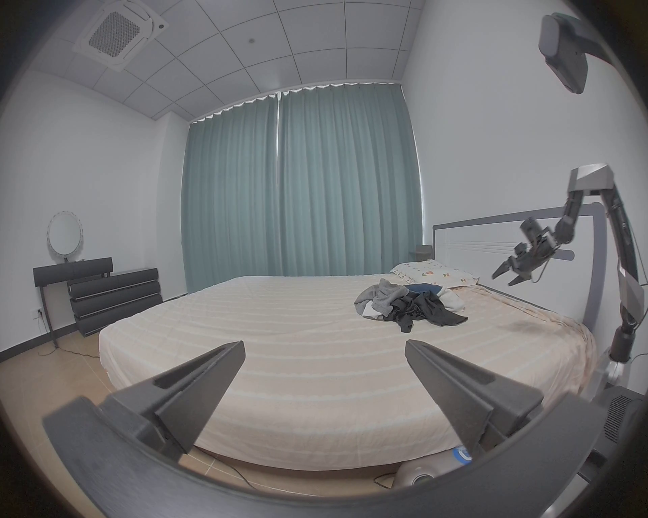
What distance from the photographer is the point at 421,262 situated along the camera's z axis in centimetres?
150.5

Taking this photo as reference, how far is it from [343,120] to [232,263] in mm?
2307

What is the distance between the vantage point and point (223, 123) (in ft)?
6.523

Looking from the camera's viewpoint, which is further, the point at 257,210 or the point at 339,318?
the point at 257,210

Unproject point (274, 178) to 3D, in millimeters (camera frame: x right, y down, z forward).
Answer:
(-597, -979, 1976)

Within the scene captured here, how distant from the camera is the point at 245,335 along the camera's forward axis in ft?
1.898

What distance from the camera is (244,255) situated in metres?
2.112

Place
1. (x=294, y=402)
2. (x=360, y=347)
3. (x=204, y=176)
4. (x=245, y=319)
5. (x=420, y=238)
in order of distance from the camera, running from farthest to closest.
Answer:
(x=204, y=176), (x=420, y=238), (x=245, y=319), (x=360, y=347), (x=294, y=402)

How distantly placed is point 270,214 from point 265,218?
0.296 ft

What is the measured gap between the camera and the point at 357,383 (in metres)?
0.353

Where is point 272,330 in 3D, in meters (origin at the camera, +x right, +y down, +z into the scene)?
(-0.193, 0.276, 0.626)

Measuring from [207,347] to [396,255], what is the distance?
75.44 inches

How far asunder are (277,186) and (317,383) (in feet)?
6.752

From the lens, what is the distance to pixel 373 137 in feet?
5.884

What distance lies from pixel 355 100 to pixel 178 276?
346.4cm

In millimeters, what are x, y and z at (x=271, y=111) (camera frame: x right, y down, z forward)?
(-710, -2005, 1890)

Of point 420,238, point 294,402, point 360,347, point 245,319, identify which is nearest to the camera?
point 294,402

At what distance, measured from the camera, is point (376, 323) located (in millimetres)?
655

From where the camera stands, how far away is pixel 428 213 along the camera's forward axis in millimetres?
1664

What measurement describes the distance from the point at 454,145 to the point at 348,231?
1.323 meters

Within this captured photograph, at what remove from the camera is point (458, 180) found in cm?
107.6

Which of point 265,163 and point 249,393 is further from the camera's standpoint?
point 265,163

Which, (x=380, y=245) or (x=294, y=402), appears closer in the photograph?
(x=294, y=402)
